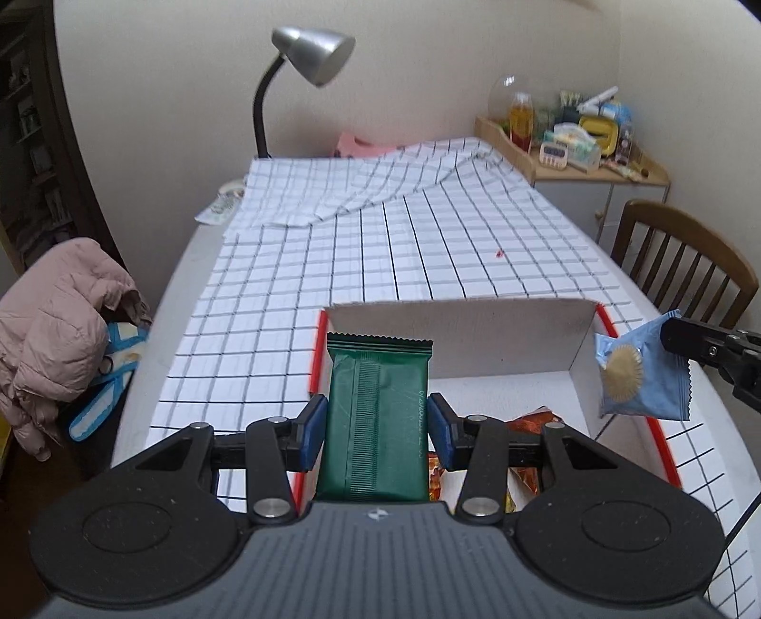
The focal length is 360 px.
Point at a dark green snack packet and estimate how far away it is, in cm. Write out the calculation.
Position in the image: (377, 410)
Edge pixels: (327, 416), (426, 423)
Size in the image = sqrt((426 - 327)**2 + (423 - 416)**2) = 99 px
True size ~ 3.6 cm
Depth = focal length * true size / size in the image = 360 * 3.6 / 99 = 13.1 cm
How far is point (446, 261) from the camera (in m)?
0.56
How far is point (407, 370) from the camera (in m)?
0.14
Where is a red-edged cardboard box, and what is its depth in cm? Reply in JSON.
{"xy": [457, 333], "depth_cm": 34.7}
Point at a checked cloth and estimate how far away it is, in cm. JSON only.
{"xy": [404, 248], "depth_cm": 59.7}
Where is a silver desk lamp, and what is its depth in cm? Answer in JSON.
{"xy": [308, 52], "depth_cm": 56.7}
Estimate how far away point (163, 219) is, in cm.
99.3
